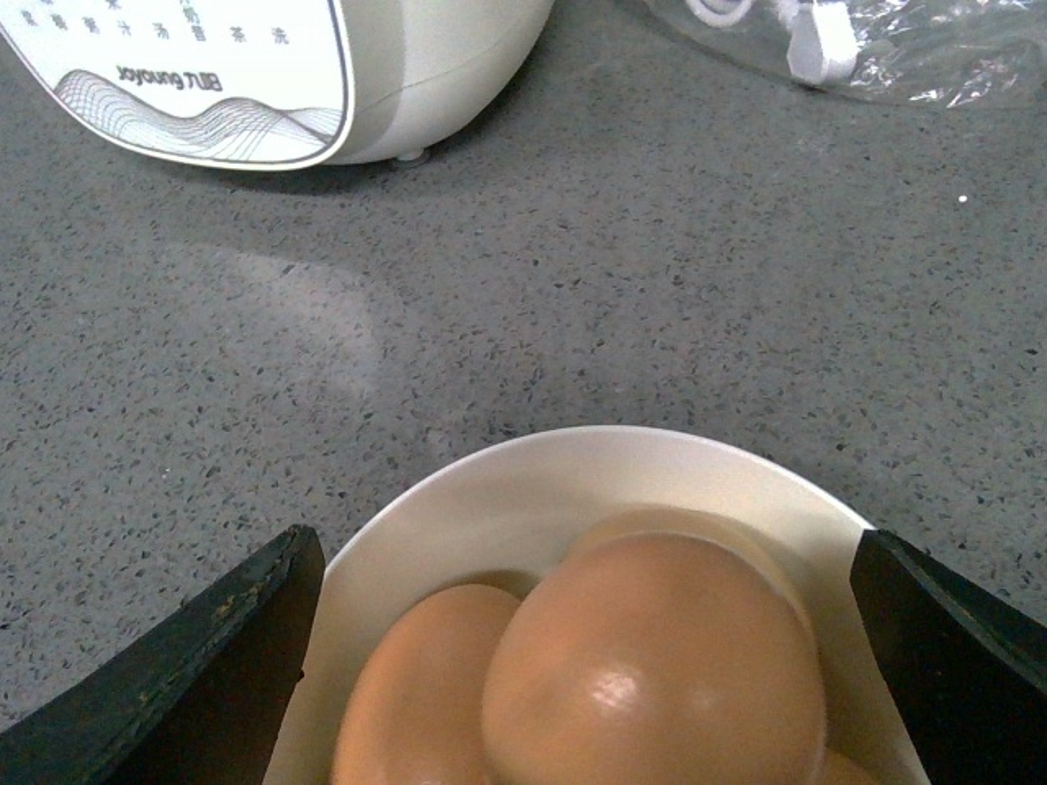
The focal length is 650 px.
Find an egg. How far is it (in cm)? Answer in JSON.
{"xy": [651, 663], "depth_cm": 9.2}
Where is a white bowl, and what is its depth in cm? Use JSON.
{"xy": [499, 515], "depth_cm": 13.3}
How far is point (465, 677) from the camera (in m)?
0.109
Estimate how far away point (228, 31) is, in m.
0.209
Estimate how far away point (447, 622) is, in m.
0.117
